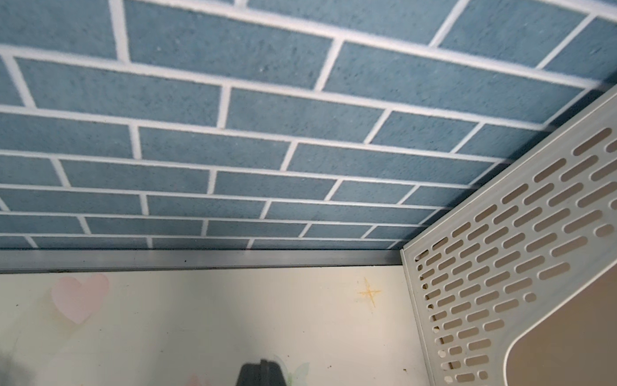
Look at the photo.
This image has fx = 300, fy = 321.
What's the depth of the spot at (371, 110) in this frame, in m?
0.240 metres
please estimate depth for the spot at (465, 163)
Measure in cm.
32.4 centimetres
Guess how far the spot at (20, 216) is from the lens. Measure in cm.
24.3 centimetres
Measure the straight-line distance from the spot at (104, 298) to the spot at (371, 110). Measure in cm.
30.2 centimetres
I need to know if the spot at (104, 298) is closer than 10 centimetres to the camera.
no
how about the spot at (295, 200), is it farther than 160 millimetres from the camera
yes
